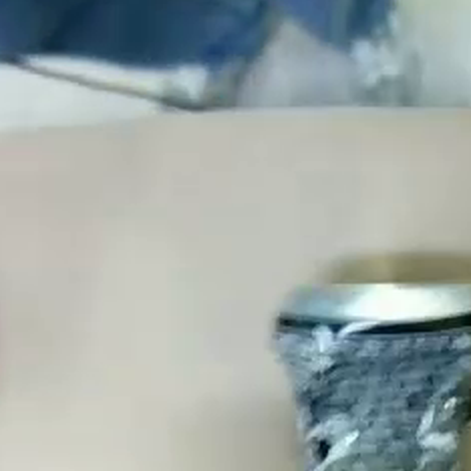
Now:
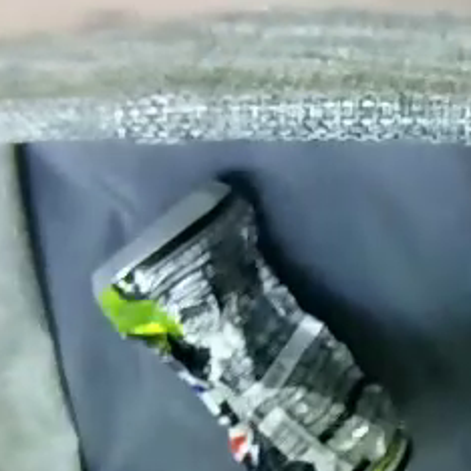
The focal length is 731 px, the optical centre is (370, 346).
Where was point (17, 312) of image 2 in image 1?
out of view
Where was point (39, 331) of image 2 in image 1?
out of view
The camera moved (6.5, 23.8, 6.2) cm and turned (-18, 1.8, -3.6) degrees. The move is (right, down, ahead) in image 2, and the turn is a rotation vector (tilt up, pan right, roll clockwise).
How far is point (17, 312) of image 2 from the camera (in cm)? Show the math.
Same point in image 1: out of view, so can't triangulate
Depth ≈ 23.4 cm
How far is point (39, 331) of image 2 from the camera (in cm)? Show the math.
Same point in image 1: out of view, so can't triangulate
Depth ≈ 24.3 cm
